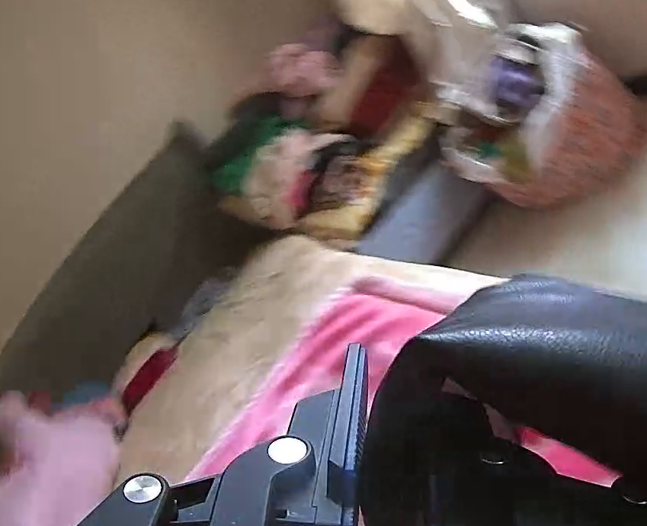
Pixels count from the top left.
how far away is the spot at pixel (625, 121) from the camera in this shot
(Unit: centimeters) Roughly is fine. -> About 110 cm
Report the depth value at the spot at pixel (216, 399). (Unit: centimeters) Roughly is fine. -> About 95 cm
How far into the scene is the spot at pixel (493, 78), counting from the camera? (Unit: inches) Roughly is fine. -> About 50 in
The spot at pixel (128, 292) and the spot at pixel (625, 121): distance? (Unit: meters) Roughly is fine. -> About 2.00 m
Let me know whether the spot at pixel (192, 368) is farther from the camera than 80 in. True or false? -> False
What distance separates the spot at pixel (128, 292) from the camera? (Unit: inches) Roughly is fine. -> About 76 in
